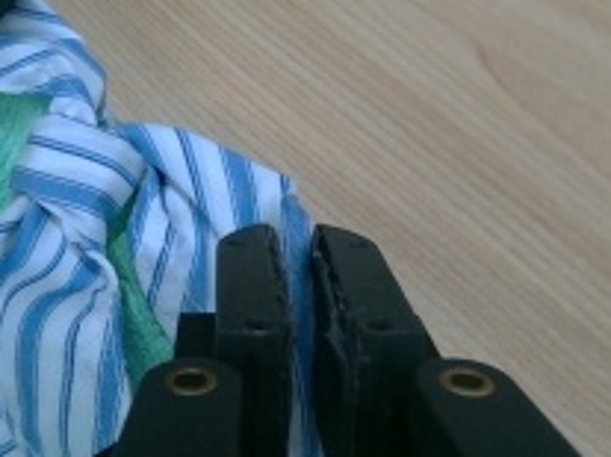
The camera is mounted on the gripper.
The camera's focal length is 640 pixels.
So is the collar near 60,272 further from the camera than 16 cm, would you say? Yes or no?
Answer: No
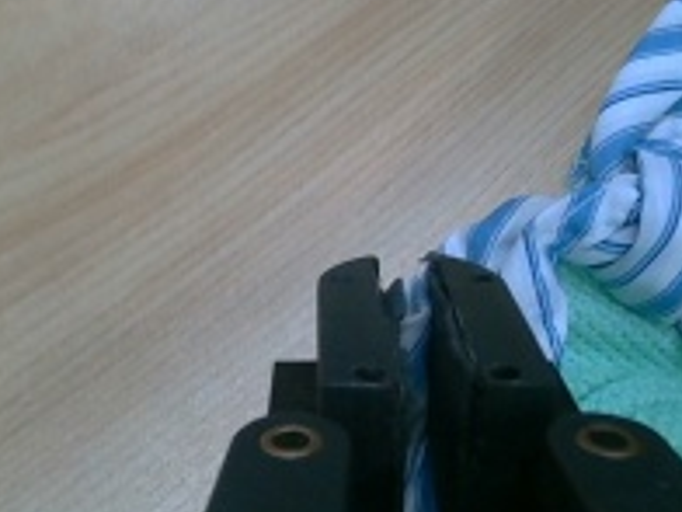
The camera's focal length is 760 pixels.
So is the surface at 328,182 further from the camera than 20 cm, would you say? Yes or no?
Answer: No
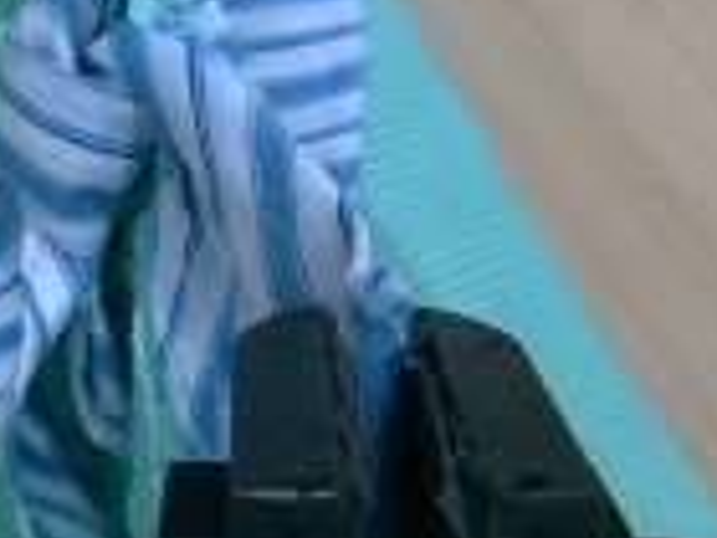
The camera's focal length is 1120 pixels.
So is the striped cloth near 151,135 further from the camera than 20 cm, would you say? Yes or no?
Answer: No
